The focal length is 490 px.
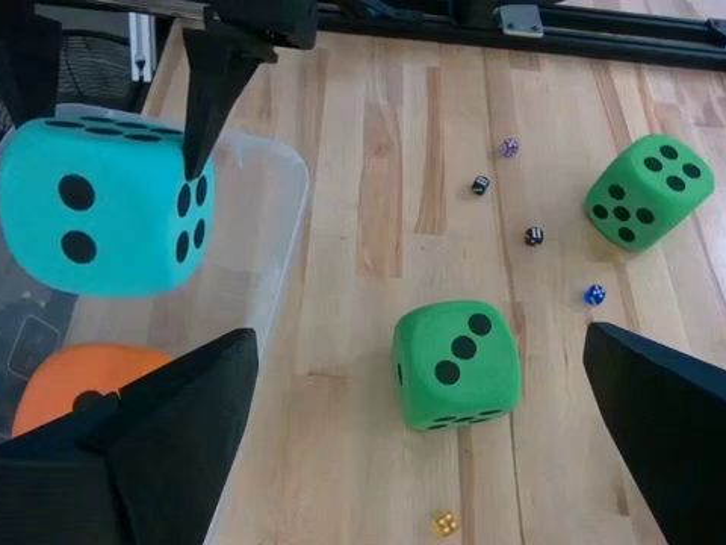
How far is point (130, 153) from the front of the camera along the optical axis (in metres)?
0.230

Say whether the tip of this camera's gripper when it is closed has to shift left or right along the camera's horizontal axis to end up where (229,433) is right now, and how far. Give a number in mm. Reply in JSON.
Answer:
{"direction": "left", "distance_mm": 40}

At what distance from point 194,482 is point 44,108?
0.846ft

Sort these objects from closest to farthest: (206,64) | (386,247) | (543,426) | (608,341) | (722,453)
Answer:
(722,453) < (608,341) < (206,64) < (543,426) < (386,247)

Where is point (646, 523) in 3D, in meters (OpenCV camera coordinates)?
(0.215, 0.190, 0.362)

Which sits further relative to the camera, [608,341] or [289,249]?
[289,249]

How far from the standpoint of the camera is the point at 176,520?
0.246 ft

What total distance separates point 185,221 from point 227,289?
18.2 cm

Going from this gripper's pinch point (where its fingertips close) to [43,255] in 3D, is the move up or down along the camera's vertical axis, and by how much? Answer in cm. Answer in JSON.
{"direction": "up", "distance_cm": 2.6}

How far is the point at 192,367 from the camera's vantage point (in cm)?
8.5

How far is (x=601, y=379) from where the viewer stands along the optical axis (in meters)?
0.099

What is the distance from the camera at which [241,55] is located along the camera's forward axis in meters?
0.235

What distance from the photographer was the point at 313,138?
1.700ft

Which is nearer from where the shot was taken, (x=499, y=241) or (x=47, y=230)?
(x=47, y=230)

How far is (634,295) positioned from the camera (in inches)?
17.81

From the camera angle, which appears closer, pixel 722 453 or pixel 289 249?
pixel 722 453

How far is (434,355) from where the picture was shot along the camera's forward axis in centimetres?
33.3

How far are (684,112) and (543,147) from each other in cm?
20.2

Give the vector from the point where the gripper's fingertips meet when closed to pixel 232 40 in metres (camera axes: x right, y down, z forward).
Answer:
(-0.073, -0.120, 0.111)

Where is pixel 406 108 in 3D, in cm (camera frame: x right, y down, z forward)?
(4.8, -18.3, 54.6)

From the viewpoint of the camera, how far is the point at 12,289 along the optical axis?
1.076 ft

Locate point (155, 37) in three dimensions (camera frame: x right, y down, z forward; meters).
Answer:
(-0.237, -0.269, 0.571)

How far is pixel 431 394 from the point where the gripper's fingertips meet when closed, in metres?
0.226

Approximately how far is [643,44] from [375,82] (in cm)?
35.1

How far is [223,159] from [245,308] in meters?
0.142

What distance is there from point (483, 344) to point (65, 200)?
0.847 ft

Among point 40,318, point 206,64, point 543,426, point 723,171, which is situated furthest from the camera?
point 723,171
